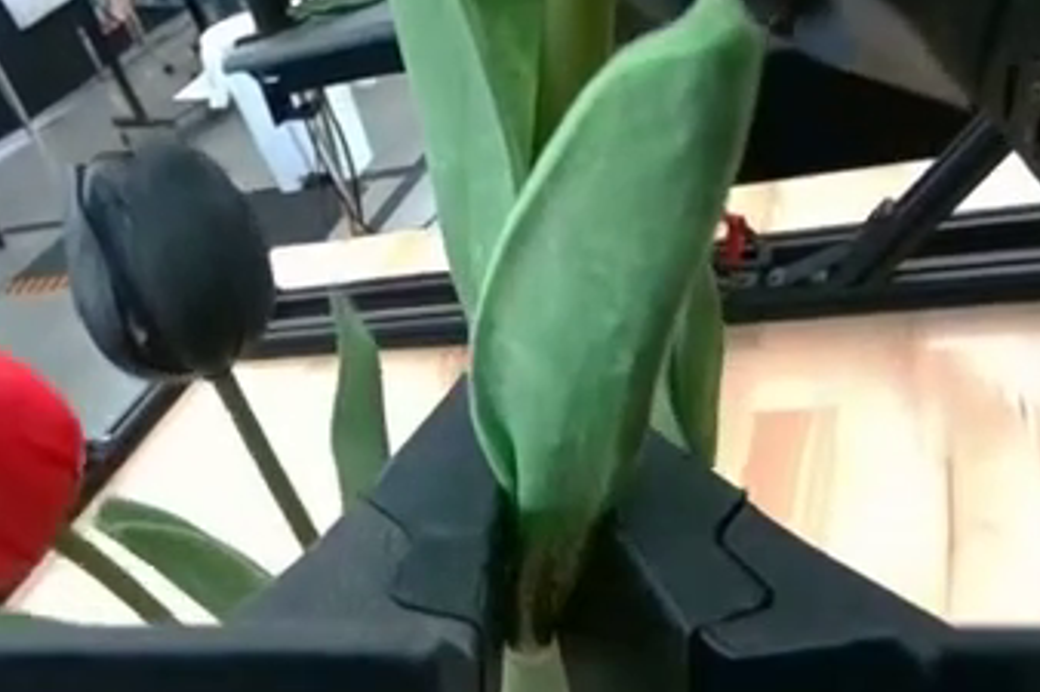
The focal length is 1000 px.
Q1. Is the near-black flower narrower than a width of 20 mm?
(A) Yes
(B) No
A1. B

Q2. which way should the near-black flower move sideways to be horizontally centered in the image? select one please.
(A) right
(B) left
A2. A

